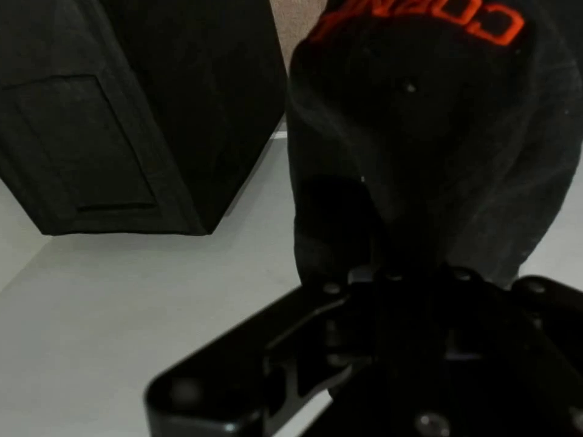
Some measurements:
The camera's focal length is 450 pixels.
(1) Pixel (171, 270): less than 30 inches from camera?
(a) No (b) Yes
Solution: a
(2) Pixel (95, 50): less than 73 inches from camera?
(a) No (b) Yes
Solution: b
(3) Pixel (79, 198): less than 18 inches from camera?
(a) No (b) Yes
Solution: a
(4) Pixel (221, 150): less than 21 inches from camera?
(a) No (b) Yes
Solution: a
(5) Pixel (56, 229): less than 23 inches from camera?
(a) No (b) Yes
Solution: a
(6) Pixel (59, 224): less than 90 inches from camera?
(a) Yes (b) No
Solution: a
